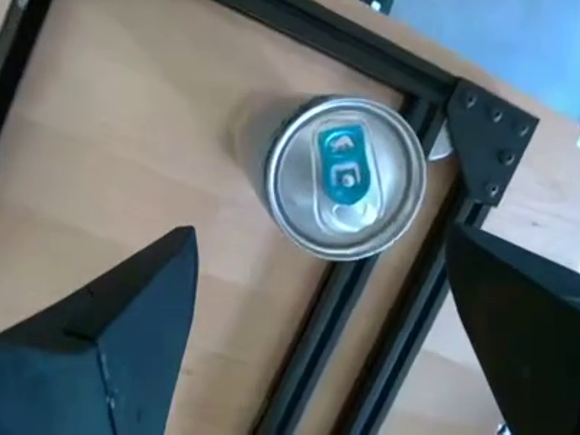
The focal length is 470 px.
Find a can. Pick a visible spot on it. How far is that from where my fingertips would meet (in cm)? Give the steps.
Where the fingertips would meet: at (322, 258), depth ≈ 10.9 cm
Can: at (330, 148), depth ≈ 14.4 cm
Ahead = object depth − fingertip depth = 14.4 − 10.9 = 3.5 cm
Right of the fingertips ≈ 0.6 cm
Down from the fingertips ≈ -2.8 cm
Total distance = √(ahead² + right² + down²) = √(3.5² + 0.6² + (-2.8)²) = 4.5 cm
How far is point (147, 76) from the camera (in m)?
0.256
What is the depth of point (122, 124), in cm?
25.8
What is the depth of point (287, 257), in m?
0.290
